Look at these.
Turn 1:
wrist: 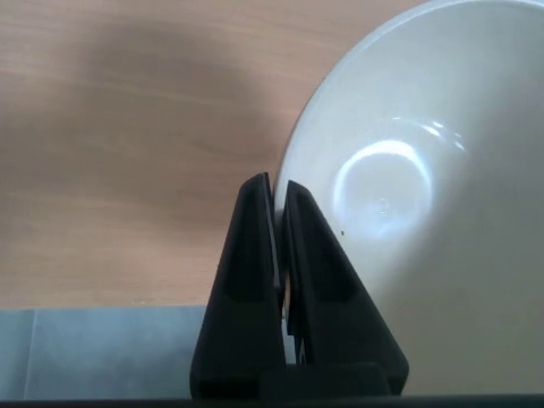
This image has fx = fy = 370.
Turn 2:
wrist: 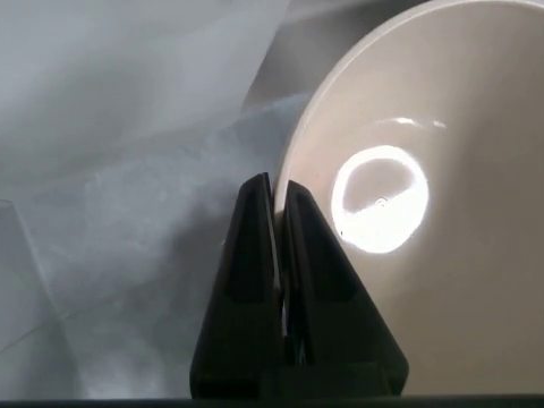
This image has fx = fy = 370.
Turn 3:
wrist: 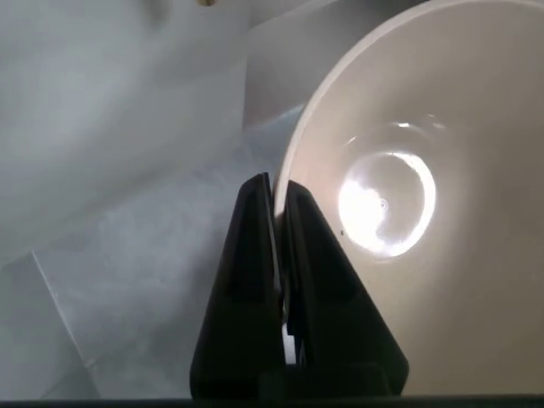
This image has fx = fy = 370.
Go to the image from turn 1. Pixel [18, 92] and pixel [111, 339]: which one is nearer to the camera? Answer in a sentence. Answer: Comparing pixel [18, 92] with pixel [111, 339], the nearer to the camera is pixel [18, 92].
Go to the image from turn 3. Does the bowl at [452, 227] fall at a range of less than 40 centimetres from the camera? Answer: yes
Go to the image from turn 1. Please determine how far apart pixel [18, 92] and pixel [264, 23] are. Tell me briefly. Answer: Straight-line distance, pixel [18, 92] to pixel [264, 23]: 21 centimetres.
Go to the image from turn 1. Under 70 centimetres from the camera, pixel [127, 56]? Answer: yes
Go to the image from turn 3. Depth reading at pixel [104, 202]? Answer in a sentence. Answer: Pixel [104, 202] appears at a camera distance of 54 centimetres.
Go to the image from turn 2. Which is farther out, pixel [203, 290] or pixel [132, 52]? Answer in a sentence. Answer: Depth comparison of pixel [203, 290] and pixel [132, 52]: the farther is pixel [203, 290].
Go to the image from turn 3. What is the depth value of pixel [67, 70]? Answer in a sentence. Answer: The distance from the camera to pixel [67, 70] is 21 centimetres.
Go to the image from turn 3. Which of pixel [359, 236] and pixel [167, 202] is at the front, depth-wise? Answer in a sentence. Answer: Measured from the camera, the closer of pixel [359, 236] and pixel [167, 202] is pixel [359, 236].
